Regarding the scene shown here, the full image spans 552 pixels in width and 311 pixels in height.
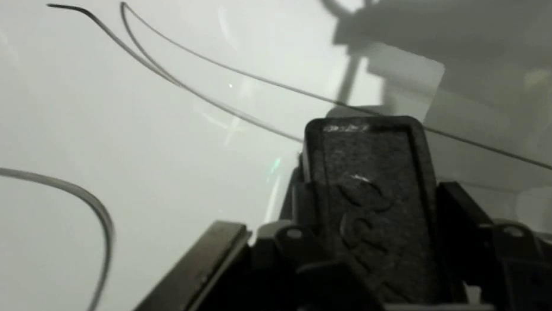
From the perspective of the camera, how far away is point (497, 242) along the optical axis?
117mm

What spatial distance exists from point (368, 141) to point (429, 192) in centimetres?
3.0

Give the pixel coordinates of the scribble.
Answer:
(155, 68)

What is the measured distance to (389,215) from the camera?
15.4cm

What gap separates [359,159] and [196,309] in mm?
93

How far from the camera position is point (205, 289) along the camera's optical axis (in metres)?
0.099

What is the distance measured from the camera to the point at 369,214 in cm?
15.4

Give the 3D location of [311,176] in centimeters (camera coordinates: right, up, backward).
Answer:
(1.3, -0.8, -16.0)

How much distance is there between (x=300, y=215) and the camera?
5.38 inches

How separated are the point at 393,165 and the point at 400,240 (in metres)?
0.031

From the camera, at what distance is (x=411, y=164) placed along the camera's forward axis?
0.545ft

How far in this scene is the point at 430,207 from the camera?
0.506ft

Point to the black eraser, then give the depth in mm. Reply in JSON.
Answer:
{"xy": [368, 151], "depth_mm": 168}

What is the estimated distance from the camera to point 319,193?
15.5 centimetres

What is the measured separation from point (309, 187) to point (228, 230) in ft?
0.140

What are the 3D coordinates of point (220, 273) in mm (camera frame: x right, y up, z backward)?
(-13, -28, -105)
